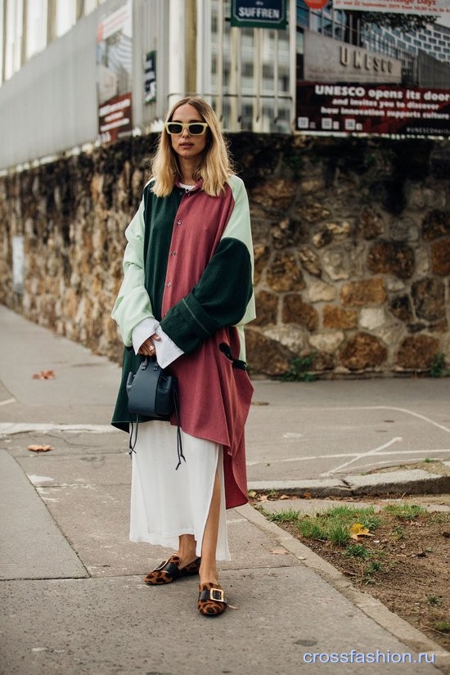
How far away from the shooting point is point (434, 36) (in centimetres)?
1047

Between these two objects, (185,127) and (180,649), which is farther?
(185,127)

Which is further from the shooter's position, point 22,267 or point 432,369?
point 22,267

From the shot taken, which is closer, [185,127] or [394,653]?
[394,653]

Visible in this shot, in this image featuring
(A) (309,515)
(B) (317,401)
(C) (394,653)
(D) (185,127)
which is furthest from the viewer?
(B) (317,401)

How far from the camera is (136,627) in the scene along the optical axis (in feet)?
12.8

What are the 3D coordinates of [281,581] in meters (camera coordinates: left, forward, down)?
(-0.24, 4.49, 1.04)

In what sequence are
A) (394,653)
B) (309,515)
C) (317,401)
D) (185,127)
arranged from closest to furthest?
(394,653) → (185,127) → (309,515) → (317,401)

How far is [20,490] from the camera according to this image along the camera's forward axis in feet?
20.2

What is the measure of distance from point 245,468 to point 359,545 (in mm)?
946

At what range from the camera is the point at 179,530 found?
4375 millimetres

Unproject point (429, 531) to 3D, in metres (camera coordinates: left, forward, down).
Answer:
(-1.06, 5.43, 1.00)

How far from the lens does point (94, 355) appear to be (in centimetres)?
1266

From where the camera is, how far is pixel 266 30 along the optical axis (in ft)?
33.1

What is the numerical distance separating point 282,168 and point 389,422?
3.02 m

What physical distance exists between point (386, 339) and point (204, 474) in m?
6.50

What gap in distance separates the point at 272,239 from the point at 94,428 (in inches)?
117

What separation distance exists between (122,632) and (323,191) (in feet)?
23.1

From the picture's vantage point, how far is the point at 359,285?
10.4 metres

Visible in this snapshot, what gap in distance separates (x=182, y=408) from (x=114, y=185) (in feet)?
25.8

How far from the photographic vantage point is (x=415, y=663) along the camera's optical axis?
356 cm

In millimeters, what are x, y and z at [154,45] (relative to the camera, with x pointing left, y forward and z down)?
(716, 10633, -2956)

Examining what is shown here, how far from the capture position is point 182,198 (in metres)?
4.39
